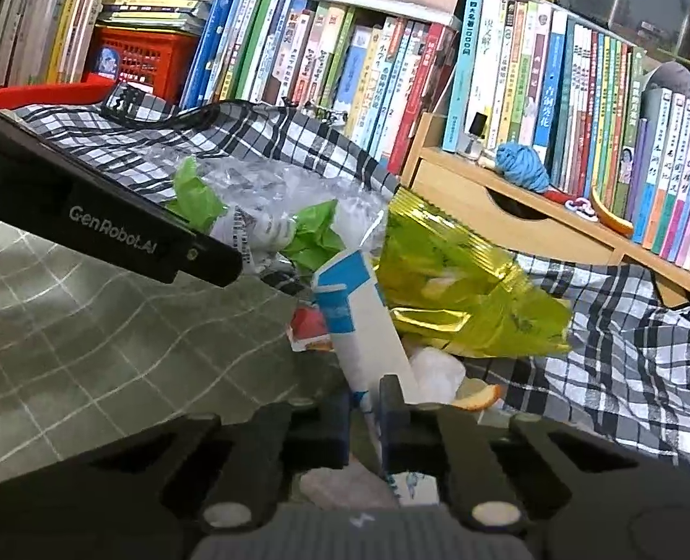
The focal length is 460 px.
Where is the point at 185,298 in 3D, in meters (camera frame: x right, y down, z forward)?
(-0.091, 0.011, 0.253)

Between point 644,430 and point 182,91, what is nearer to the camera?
point 644,430

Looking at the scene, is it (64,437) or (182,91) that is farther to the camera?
(182,91)

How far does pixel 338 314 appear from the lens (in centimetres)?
13.0

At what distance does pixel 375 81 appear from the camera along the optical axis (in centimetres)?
52.4

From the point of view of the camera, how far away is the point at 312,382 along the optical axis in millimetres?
228

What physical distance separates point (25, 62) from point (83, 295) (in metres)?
0.568

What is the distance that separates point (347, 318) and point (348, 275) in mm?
12

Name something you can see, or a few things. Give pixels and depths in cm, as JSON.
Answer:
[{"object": "blue-and-white carton", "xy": [362, 317], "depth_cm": 13.3}]

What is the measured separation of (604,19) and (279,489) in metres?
0.793

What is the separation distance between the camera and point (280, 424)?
0.281ft

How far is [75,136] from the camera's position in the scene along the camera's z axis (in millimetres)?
459

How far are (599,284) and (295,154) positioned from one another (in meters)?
0.367

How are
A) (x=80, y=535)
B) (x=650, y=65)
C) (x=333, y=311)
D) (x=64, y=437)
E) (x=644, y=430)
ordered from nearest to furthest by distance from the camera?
(x=80, y=535)
(x=333, y=311)
(x=64, y=437)
(x=644, y=430)
(x=650, y=65)

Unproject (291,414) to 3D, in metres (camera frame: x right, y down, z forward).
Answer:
(-0.011, 0.027, 0.091)

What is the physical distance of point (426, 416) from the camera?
9.3 centimetres

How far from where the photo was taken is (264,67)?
57.0 cm

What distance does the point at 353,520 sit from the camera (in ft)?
0.183
